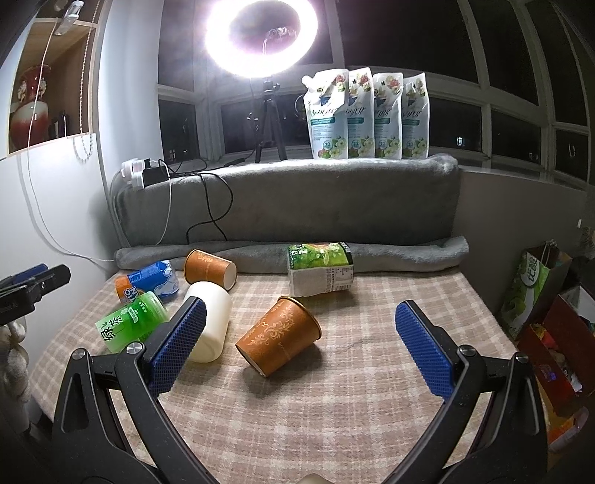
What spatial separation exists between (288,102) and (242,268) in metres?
0.970

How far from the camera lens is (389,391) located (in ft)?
0.622

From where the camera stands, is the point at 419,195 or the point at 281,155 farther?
the point at 281,155

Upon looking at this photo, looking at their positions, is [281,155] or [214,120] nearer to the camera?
[281,155]

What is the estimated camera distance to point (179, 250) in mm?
466

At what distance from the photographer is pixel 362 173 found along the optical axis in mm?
391

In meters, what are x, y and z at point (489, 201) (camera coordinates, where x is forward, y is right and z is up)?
(0.368, 0.414, 0.073)

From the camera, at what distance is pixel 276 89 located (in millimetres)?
465

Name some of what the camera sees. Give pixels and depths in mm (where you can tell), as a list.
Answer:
- grey rolled blanket (391, 255): 382 mm
- ring light (262, 35)
- checked cloth (335, 420): 169 mm
- patterned brown cup (279, 336): 227 mm

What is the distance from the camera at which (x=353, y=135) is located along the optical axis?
476mm

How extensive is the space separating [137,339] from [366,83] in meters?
0.651

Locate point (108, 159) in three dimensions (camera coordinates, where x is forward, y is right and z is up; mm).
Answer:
(463, -552, 217)

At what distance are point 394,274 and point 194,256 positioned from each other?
369mm

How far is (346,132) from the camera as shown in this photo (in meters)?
0.466

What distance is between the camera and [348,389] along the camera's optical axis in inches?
8.00

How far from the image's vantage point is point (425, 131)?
43.8 centimetres

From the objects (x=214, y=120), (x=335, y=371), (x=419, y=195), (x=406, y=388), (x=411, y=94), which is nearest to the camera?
(x=406, y=388)

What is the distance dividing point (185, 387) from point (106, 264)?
503 millimetres
